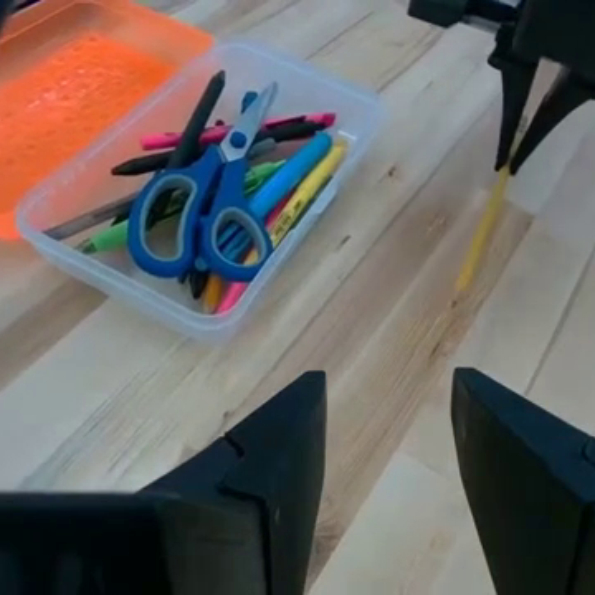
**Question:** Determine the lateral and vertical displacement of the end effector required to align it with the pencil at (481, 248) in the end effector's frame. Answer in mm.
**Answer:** Right 79 millimeters, down 31 millimeters

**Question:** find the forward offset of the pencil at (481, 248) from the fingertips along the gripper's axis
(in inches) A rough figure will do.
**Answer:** 10 inches

